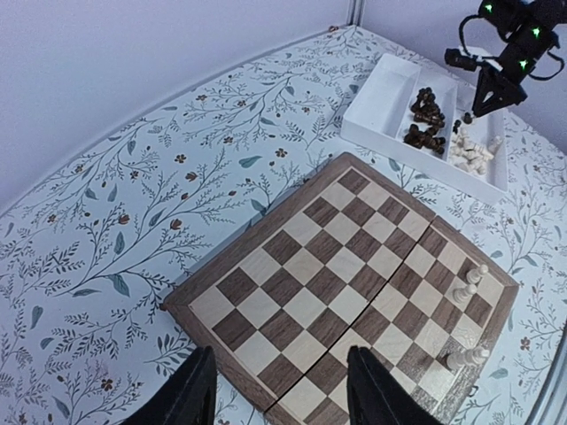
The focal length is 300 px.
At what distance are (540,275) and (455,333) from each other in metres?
0.197

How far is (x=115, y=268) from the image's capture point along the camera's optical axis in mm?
312

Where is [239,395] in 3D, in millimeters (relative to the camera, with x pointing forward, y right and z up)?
(245, -39, -176)

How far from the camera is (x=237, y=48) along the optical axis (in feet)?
1.809

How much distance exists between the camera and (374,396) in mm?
64

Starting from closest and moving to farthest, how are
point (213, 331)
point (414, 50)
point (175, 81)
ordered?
point (213, 331) → point (175, 81) → point (414, 50)

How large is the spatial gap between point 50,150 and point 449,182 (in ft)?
2.035

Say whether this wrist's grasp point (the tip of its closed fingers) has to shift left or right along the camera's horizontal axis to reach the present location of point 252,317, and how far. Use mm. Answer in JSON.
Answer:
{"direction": "left", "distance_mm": 26}

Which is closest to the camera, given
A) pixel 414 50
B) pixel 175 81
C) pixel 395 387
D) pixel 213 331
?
pixel 395 387

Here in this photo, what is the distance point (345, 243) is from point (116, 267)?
26.2 centimetres

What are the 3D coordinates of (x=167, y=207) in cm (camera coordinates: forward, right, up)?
(36.0, -14.1, 0.1)

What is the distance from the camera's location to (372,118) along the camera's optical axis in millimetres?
460

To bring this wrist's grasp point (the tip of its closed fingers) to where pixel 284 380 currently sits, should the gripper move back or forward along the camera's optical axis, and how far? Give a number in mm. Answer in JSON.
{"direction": "forward", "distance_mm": 139}

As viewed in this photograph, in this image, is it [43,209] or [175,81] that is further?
[175,81]

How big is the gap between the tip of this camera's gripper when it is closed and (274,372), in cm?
17.0

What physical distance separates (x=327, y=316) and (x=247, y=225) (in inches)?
5.56

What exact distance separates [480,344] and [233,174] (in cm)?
35.7

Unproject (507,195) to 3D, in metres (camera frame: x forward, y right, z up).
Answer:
(0.383, 0.355, 0.020)

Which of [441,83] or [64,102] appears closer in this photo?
[64,102]

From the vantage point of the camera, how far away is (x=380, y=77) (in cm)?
53.1

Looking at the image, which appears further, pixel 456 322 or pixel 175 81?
pixel 175 81

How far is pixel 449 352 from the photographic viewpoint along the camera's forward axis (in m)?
0.241

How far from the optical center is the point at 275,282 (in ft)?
0.936

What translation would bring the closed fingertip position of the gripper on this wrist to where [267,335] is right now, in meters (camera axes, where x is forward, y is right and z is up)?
(0.162, -0.012, -0.063)

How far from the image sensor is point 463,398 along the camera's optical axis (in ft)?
0.704

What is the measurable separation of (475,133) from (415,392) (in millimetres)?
446

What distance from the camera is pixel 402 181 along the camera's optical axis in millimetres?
390
